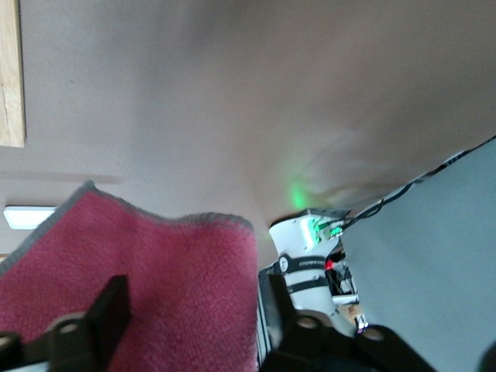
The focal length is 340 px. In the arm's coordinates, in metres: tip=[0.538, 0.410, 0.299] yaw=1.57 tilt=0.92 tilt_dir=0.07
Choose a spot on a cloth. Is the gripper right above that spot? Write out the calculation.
Cloth: pixel (158, 289)
Where the gripper would land: (195, 237)
Gap right in the image ≈ -0.019 m
Gap up in the image ≈ 0.006 m, ignoring height (the point only appears below the landing spot because of the viewpoint)
Image right, in the arm's axes = (cos(yaw), sin(yaw)) = (cos(1.57), sin(1.57)) = (0.001, 1.000)
Image up, in the arm's axes = (-sin(yaw), cos(yaw)) = (-1.000, 0.001)
Move = gap right × image right + gap up × image up = -0.019 × (0.001, 1.000) + 0.006 × (-1.000, 0.001) = (-0.006, -0.019) m
Target = tip + move = (0.538, 0.410) + (-0.006, -0.019) = (0.532, 0.391) m
Length of the move = √((-0.006)² + (-0.019)²) = 0.01992 m
Lined up (within 0.02 m)? 0.01992 < 0.02, so yes
